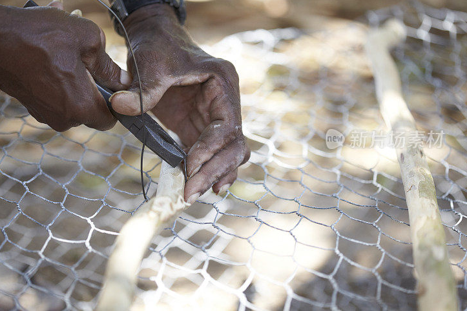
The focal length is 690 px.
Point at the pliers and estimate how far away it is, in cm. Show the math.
Position in the image: (143, 127)
Opposite edges: (24, 7), (179, 163)
Apparent size = sqrt((179 - 24)^2 + (163 - 7)^2) = 220 px
Actual size ≈ 17.4 cm
Depth = focal length * actual size / apparent size = 690 * 17.4 / 220 = 54.6 cm
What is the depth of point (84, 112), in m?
0.519
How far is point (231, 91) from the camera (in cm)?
59.4
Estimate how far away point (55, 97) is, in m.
0.510
